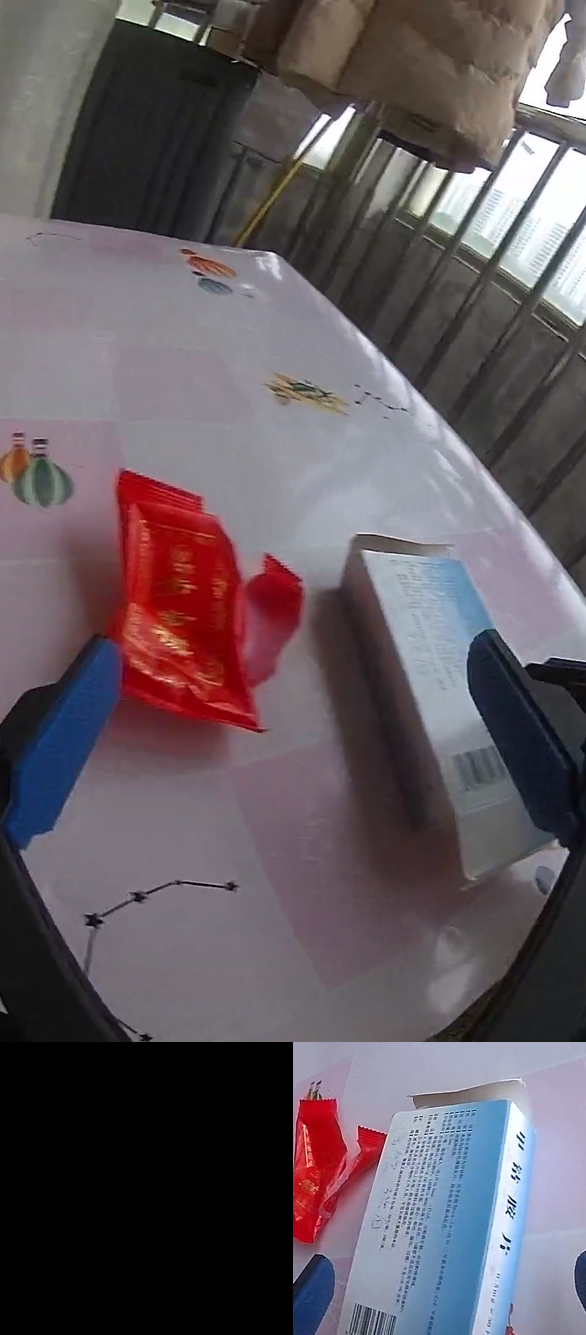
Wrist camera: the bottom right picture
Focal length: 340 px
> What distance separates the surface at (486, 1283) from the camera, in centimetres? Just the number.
12.3
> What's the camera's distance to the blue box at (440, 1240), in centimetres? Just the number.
13.7
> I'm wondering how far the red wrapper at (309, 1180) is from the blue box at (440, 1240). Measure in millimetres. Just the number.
131
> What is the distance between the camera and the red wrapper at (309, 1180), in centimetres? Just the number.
22.6
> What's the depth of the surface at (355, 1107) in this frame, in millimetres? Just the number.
255
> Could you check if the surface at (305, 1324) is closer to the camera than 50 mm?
No.
